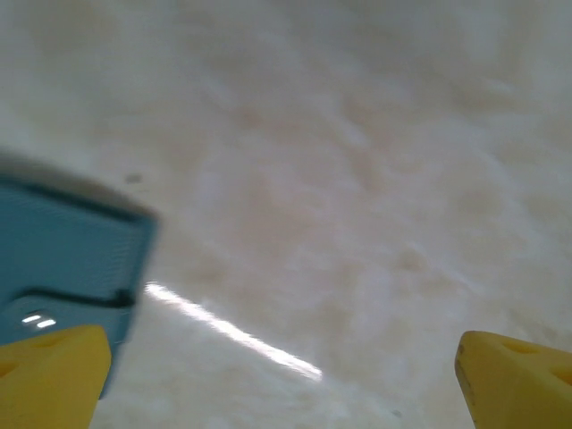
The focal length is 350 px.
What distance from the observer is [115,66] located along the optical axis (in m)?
0.151

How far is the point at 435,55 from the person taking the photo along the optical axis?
0.579ft

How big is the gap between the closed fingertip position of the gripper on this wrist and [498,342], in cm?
5.2

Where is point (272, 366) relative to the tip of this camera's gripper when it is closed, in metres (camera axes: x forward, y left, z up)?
(0.114, 0.006, -0.054)

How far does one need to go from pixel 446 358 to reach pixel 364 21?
0.693ft

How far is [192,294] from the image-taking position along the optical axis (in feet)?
0.608

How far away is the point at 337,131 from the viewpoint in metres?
0.177

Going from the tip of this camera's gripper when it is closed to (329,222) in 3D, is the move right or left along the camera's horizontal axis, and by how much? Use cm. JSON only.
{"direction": "right", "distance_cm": 2.6}

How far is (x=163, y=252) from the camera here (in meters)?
0.176

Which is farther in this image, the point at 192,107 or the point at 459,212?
the point at 459,212

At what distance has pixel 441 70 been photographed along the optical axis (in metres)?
0.179

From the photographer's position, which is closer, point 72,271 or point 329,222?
point 72,271

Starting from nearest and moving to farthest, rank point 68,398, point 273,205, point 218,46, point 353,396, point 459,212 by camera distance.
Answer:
point 68,398 < point 218,46 < point 273,205 < point 459,212 < point 353,396

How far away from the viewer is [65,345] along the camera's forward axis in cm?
7.7

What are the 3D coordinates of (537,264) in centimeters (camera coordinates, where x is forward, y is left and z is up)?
(22.5, -16.7, -3.0)

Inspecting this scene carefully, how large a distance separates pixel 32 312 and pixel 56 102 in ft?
0.308

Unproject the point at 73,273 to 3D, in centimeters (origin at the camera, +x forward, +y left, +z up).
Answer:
(15.8, 9.3, -2.6)

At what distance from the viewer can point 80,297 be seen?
0.531 feet

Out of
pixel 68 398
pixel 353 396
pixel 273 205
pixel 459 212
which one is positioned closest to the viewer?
pixel 68 398

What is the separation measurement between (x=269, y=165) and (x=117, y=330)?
110mm

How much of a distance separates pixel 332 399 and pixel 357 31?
0.213m

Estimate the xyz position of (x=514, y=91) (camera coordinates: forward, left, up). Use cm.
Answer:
(19.0, -12.8, 6.9)

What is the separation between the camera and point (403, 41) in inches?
6.75

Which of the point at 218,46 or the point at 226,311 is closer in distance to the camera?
the point at 218,46

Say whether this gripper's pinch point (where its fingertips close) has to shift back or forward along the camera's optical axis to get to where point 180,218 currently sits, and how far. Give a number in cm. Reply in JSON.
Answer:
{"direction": "forward", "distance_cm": 8.0}

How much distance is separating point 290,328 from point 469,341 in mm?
126

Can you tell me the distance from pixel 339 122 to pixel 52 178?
0.137m
